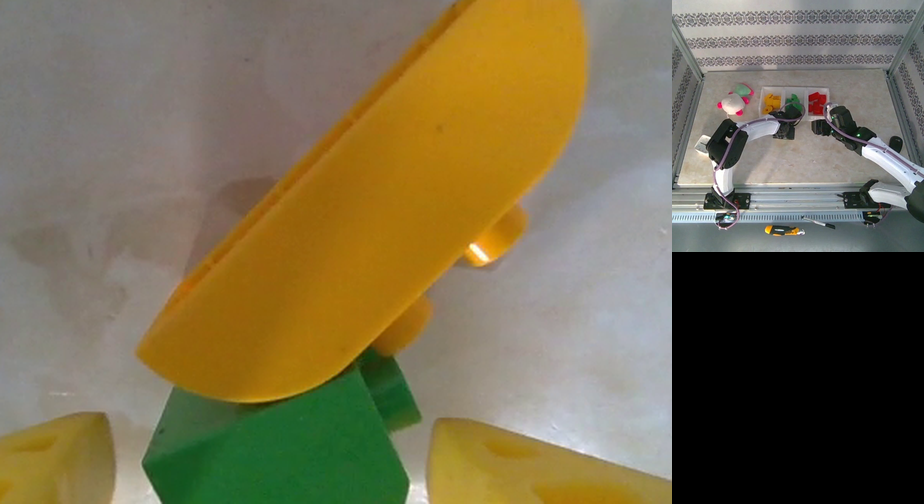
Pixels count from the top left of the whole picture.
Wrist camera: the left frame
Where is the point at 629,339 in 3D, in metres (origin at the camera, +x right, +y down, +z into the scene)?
(0.049, 0.015, 0.109)

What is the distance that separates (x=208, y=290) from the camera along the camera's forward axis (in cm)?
7.0

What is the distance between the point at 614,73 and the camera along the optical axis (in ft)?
0.33

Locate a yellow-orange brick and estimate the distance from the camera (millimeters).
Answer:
(384,198), 69 millimeters

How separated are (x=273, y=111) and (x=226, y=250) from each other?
29mm

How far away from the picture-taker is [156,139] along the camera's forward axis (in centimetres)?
9.5

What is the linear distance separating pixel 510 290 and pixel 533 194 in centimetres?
1.6

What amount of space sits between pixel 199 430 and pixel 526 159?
0.05 metres

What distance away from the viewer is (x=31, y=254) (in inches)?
3.82

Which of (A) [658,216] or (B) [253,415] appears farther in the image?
(A) [658,216]

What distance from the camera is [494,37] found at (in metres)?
0.07

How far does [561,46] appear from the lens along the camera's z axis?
0.07m

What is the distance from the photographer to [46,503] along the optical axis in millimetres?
65

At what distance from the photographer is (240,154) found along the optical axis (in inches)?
3.82

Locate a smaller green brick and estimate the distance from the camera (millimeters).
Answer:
[284, 483], 74 millimeters

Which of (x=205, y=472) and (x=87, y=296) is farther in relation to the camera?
(x=87, y=296)

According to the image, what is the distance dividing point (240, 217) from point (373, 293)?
1.41 inches

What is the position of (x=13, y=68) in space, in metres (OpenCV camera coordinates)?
(-0.052, -0.030, 0.091)
